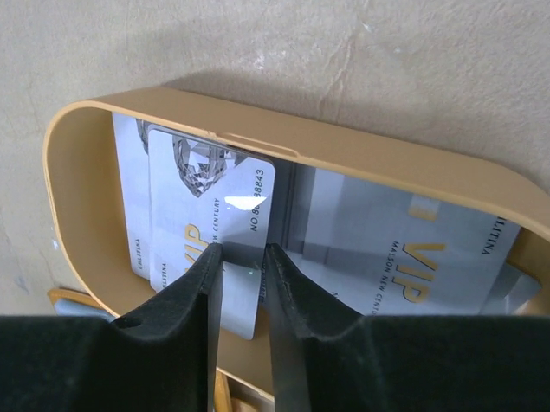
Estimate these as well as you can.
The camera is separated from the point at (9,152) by 22.7 cm.
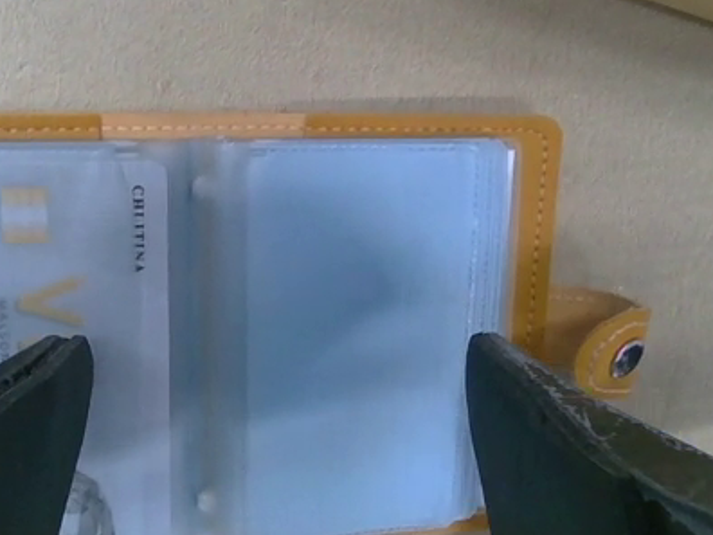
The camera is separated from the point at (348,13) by 16.4 cm.
